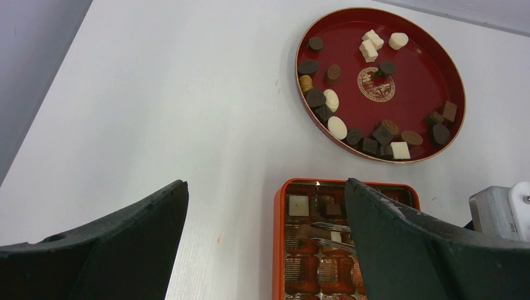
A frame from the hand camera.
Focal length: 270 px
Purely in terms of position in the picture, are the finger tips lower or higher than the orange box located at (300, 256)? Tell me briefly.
The finger tips are higher in the picture.
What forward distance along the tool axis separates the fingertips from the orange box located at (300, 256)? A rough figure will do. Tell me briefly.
Looks like 0.03 meters.
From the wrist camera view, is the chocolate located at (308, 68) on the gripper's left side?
Nope.
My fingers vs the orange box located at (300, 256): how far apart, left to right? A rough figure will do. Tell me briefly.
Best guess: 0.04 meters right.
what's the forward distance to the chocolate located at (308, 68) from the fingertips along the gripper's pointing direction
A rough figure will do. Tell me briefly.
0.30 meters in the pointing direction.
